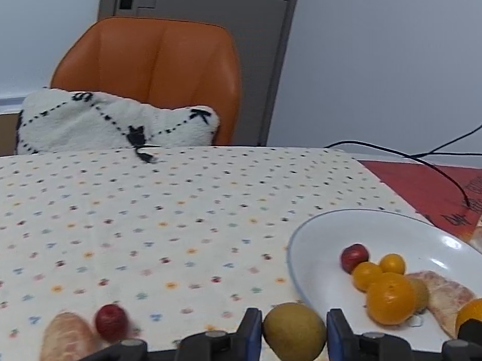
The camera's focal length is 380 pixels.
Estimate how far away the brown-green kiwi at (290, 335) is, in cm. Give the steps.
Actual span ≈ 2.2 cm
Opposite edges: (273, 351), (317, 313)
Apparent span = sqrt((317 - 273)^2 + (351 - 313)^2) = 58 px
Depth = focal length * actual span / apparent span = 380 * 2.2 / 58 = 14.4 cm
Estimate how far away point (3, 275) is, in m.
0.230
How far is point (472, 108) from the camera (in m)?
0.903
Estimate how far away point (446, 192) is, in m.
0.579
